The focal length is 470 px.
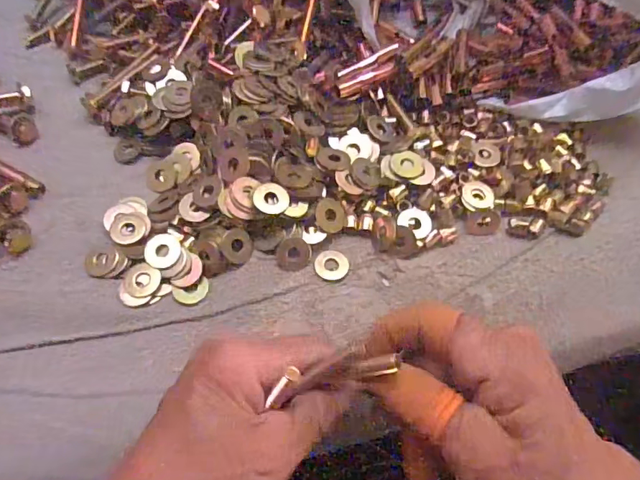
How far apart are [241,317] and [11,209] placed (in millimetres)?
159

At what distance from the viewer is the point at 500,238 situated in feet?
0.99

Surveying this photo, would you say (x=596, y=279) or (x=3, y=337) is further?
(x=596, y=279)

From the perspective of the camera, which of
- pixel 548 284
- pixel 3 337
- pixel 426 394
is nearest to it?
pixel 426 394

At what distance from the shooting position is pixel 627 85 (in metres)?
0.30

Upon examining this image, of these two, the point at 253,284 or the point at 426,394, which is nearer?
the point at 426,394

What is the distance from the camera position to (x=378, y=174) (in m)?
0.30

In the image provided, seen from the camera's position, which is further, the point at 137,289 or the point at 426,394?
the point at 137,289

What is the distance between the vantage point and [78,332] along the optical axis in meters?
0.26

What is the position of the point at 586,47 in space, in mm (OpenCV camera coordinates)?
(173, -126, 314)

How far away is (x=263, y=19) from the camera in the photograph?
31.2 cm

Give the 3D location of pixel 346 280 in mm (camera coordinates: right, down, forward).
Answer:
(16, 24, 285)

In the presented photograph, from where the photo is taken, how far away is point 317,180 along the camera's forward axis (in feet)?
0.96

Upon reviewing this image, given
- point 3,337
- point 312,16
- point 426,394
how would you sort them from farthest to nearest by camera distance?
1. point 312,16
2. point 3,337
3. point 426,394

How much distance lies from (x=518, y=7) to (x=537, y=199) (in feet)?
0.47

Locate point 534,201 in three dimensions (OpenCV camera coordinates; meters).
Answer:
(0.137, -0.025, 0.308)

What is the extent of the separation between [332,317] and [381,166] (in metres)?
0.10

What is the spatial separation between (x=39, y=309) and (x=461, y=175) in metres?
0.27

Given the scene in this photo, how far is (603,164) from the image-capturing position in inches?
12.71

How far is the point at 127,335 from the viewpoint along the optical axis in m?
0.26

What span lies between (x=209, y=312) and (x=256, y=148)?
102 millimetres

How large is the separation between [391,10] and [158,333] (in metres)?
0.28

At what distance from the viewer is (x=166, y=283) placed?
27.3 centimetres
